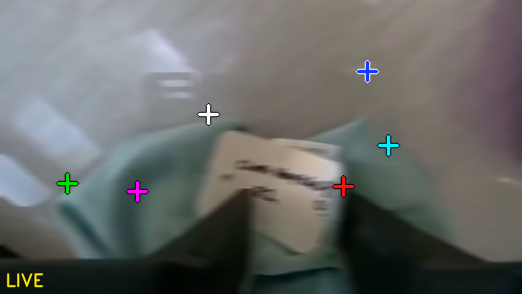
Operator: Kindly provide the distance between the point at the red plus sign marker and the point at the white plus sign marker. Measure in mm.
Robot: 59 mm.
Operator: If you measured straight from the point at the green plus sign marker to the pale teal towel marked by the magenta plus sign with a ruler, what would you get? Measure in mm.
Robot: 36 mm.
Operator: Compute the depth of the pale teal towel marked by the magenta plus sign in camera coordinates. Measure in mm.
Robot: 115 mm.
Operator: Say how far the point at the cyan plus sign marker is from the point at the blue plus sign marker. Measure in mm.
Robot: 31 mm.
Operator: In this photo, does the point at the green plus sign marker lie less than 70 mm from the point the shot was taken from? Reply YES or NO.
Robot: NO.
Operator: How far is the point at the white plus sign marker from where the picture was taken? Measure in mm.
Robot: 116 mm.
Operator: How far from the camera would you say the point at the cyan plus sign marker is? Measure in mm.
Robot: 114 mm.
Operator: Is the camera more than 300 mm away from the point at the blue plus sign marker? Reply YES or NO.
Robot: NO.
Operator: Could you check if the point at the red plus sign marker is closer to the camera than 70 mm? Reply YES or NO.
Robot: NO.
